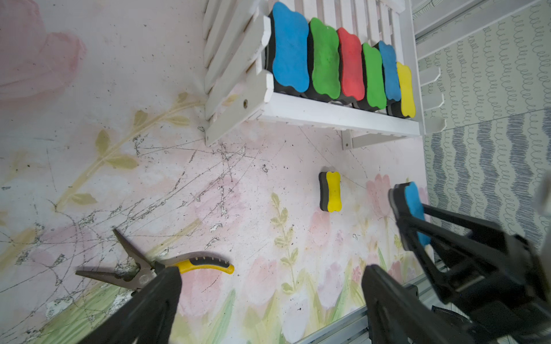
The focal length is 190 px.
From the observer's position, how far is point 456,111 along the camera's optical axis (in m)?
0.60

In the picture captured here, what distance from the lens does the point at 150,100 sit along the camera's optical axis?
0.24 metres

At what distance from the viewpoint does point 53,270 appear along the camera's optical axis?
0.19 meters

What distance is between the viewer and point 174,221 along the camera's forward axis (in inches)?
9.58

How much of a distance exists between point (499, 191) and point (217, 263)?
0.74 m

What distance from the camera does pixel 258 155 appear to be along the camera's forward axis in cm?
31.1

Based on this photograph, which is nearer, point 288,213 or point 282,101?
point 282,101

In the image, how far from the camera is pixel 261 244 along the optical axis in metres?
0.30

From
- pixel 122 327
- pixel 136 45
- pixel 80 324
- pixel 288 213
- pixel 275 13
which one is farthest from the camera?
pixel 288 213

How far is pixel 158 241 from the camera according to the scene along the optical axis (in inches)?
9.16

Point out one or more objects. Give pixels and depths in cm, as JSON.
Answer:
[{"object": "yellow eraser", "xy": [333, 192], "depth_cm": 36.0}]

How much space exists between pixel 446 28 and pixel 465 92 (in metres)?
0.46

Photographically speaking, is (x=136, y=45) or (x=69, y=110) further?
(x=136, y=45)

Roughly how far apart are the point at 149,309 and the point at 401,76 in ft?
1.10

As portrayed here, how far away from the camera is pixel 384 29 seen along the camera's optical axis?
0.946 feet

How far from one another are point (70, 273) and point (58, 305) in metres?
0.03

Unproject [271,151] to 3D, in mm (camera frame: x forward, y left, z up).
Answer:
(324, 1, 25)

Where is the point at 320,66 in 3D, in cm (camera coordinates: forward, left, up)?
(18.0, -4.6, 8.8)
